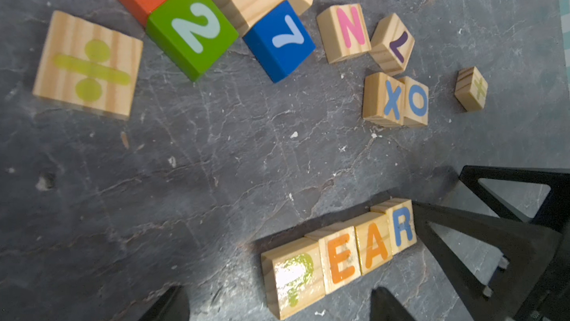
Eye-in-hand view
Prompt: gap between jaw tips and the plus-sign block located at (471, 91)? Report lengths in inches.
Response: Distance is 10.4 inches.

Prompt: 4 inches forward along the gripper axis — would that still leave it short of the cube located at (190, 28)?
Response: No

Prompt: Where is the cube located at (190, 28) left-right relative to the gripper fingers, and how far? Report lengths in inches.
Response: About 1.5 inches left.

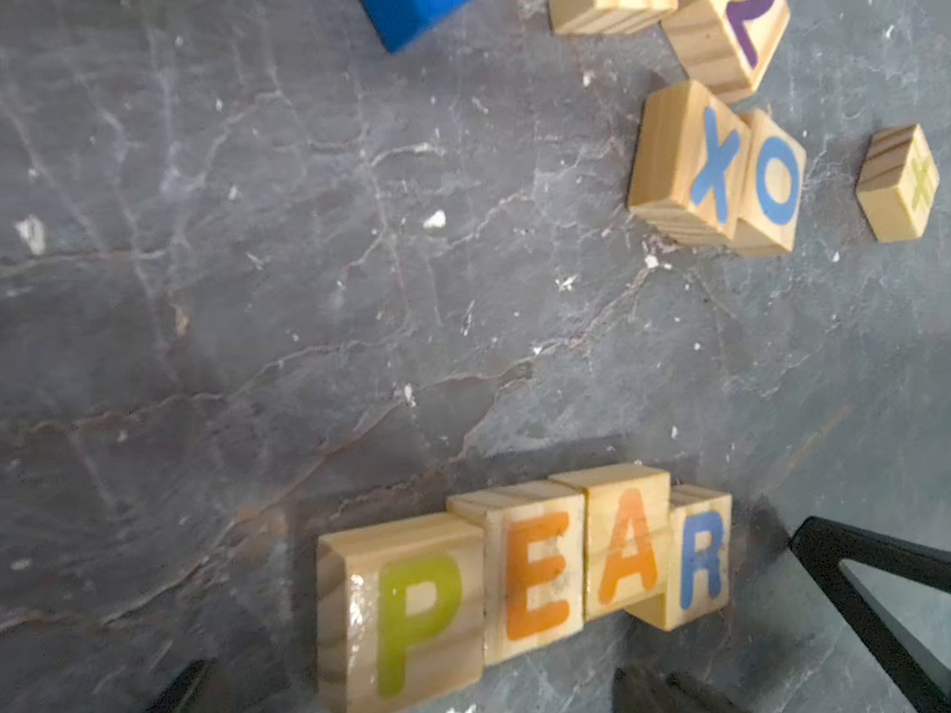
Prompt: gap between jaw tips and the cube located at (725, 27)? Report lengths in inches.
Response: Distance is 6.5 inches.

